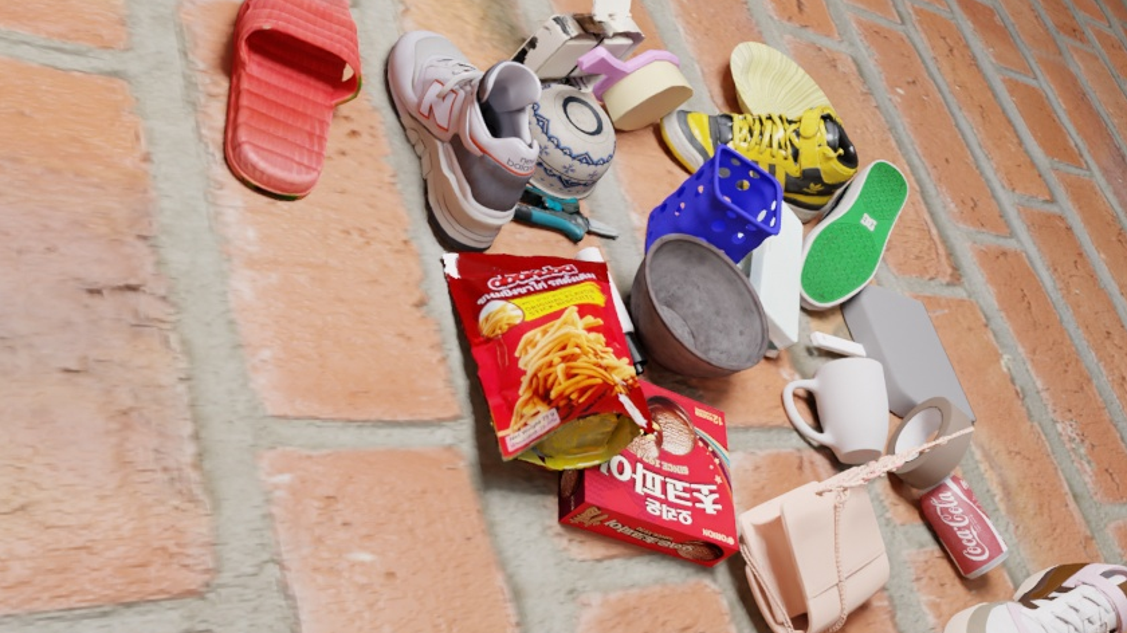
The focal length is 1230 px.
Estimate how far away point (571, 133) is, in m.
1.153
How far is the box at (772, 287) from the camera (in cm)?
129.0
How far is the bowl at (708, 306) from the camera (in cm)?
113.7
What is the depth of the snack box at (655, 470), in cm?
101.7
